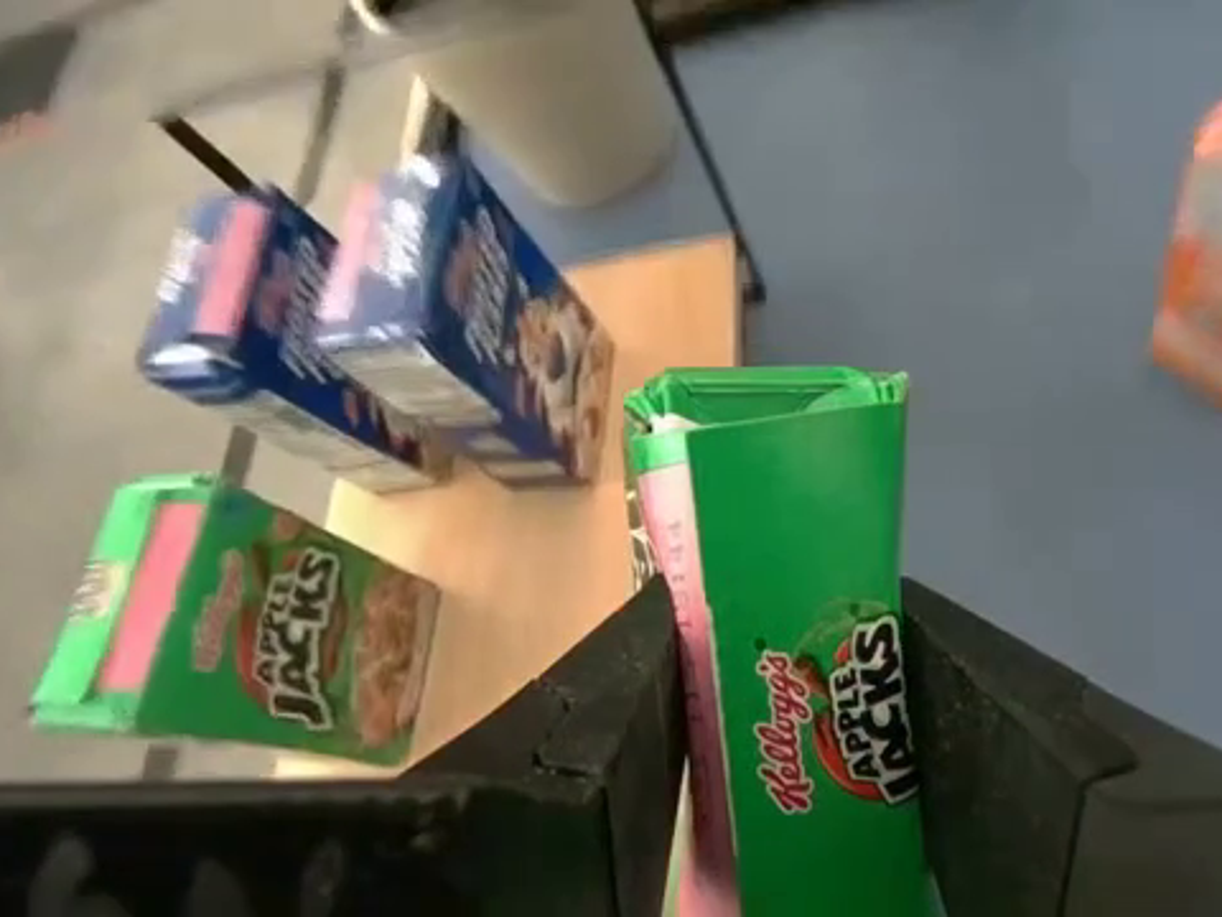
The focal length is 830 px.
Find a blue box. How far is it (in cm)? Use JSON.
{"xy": [454, 322], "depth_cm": 25.9}
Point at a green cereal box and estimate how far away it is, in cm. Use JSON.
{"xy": [243, 635], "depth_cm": 25.1}
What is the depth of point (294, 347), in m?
0.295
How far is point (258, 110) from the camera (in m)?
2.167
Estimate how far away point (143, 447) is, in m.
1.757
